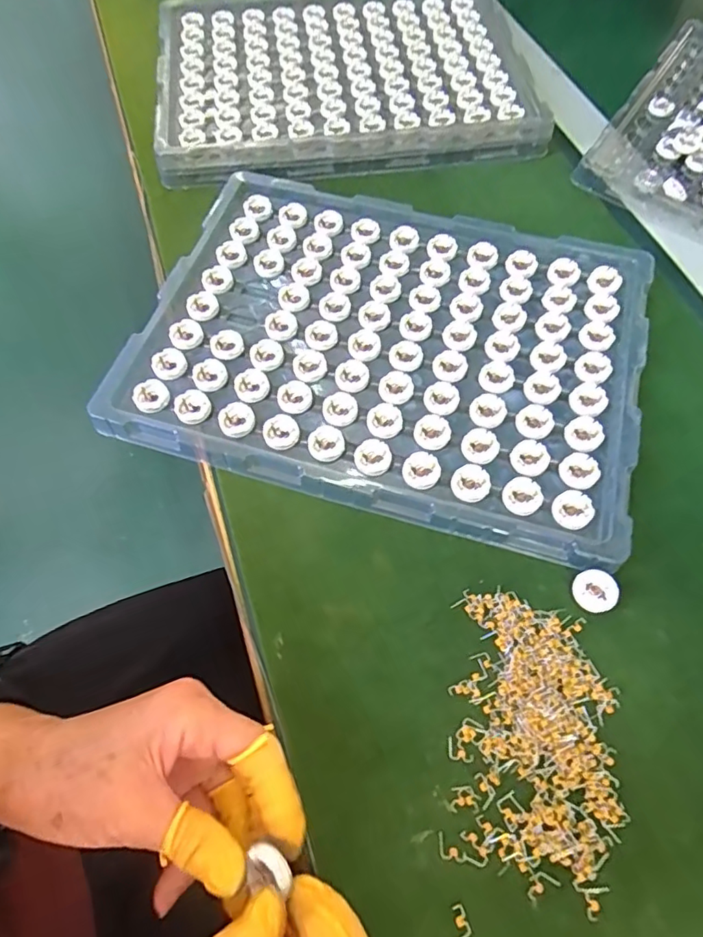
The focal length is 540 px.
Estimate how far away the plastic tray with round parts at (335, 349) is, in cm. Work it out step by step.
Opposite edges: (91, 398), (632, 545)
Actual size: about 40.2 cm
Apparent size = sqrt((632 - 91)^2 + (545 - 398)^2) = 561 px
Depth = focal length * actual size / apparent size = 540 * 40.2 / 561 = 38.7 cm
